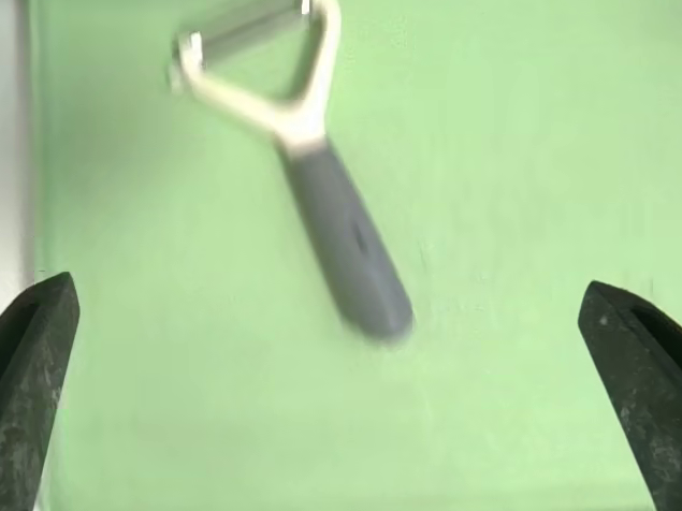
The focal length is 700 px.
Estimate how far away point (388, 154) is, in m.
0.295
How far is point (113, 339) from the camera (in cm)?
28.1
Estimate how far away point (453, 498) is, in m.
0.314
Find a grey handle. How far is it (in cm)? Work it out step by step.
Pixel: (353, 257)
Opposite edges: (304, 151), (389, 339)
Apparent span = sqrt((389 - 304)^2 + (339 - 151)^2) = 206 px
True span: about 8.3 cm
Distance from the camera = focal length * true span / apparent span = 700 * 8.3 / 206 = 28.2 cm
